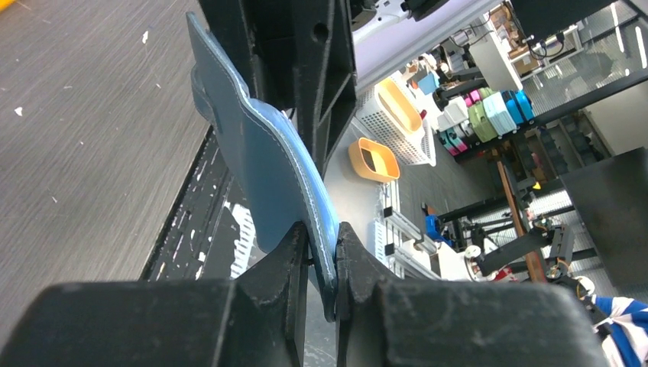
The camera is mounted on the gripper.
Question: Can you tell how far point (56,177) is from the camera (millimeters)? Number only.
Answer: 360

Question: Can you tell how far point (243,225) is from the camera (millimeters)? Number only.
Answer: 525

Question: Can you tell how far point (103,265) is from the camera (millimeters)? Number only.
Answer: 361

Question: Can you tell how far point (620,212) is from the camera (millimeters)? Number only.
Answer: 3234

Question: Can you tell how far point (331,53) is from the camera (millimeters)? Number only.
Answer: 182

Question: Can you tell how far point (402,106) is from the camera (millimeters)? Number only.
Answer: 1044

